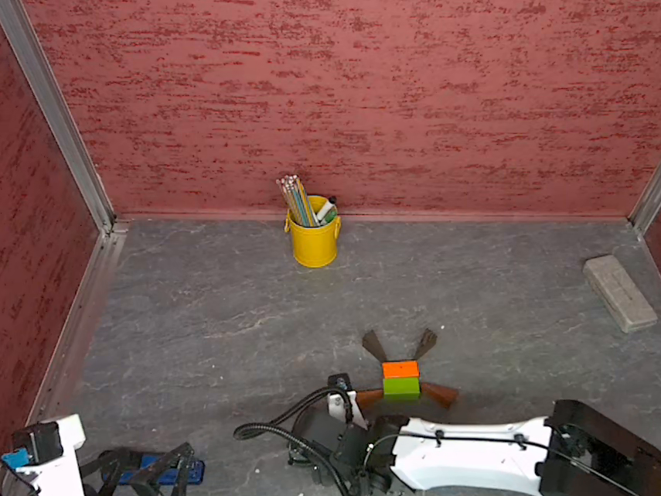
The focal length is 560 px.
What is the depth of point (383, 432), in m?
0.642
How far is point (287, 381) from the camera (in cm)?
98.6
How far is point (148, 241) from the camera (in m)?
1.195
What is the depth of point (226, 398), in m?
0.961
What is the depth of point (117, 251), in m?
1.199
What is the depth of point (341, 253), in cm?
117.3
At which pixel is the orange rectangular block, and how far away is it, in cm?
(391, 369), 97.0 cm
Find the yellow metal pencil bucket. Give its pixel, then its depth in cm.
(315, 247), 111.9 cm
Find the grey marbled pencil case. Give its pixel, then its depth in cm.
(613, 285), 108.6 cm
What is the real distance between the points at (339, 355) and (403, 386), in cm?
13.9
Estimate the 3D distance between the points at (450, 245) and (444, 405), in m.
0.377
